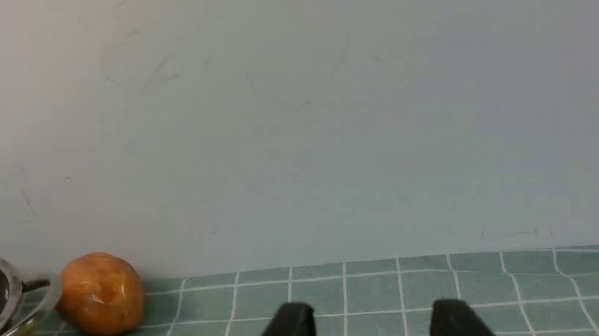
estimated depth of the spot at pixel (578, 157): 56 cm
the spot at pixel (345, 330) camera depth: 52 cm
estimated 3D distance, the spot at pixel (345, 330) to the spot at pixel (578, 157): 25 cm
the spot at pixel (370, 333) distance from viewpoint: 51 cm
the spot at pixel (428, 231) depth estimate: 60 cm
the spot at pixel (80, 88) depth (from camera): 57 cm
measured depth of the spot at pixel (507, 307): 52 cm
